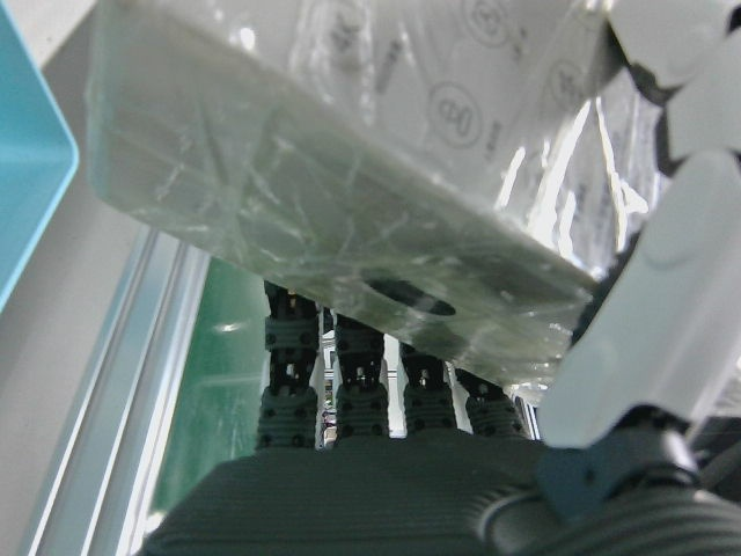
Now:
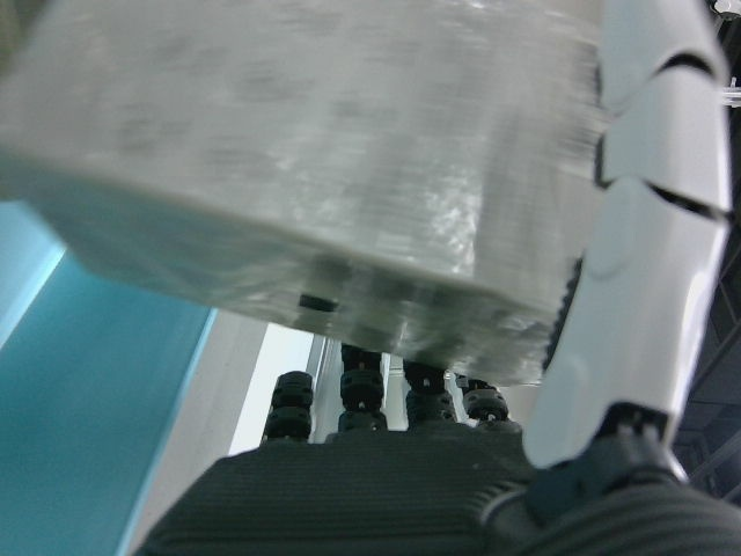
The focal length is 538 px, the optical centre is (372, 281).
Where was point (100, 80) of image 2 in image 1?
out of view
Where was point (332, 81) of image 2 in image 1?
out of view
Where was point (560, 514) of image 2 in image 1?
on the gripper
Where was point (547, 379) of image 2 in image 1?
on the gripper
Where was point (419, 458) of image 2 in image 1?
on the gripper
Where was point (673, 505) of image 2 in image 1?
on the gripper
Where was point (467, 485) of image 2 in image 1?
on the gripper
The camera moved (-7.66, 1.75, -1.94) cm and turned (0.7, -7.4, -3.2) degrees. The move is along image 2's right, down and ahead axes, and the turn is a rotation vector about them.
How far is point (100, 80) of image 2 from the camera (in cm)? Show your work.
Match in image 1: out of view, so can't triangulate
Depth by eye ≈ 12.2 cm
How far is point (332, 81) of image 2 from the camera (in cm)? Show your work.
Match in image 1: out of view, so can't triangulate
Depth by eye ≈ 13.0 cm
